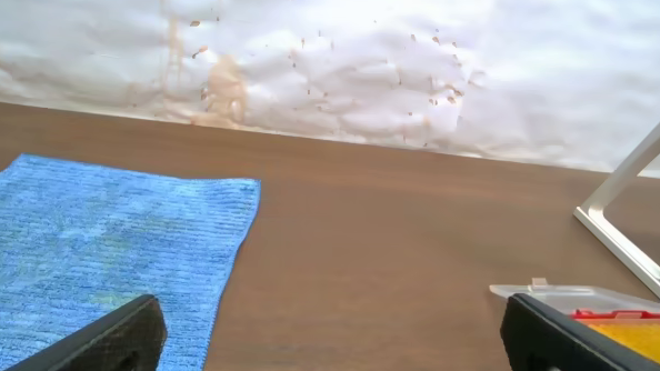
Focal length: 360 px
Question: What's the depth of the tip box at (616, 316) in this frame in cm? Round it. Digits only.
Answer: 27

Question: Please identify which of the spot at (525, 120) and the cloth at (77, 250) is nearest the camera.
Answer: cloth at (77, 250)

Question: What's the as-the-crow-flies distance from the cloth at (77, 250) to the tip box at (616, 316) in cm? Round it. Digits only.
Answer: 45

Question: Which is farther from the spot the photo was taken from, the spot at (250, 248) or the spot at (551, 144)?
Answer: spot at (551, 144)

Question: Camera distance of the spot at (447, 8) in cm? Round it. Digits only.
Answer: 53

Question: What is the depth value of the spot at (225, 61) in cm? Round it. Digits only.
Answer: 55

Question: Can you measure the spot at (433, 322) to the spot at (551, 144) in cm? Round it. Digits only.
Answer: 49

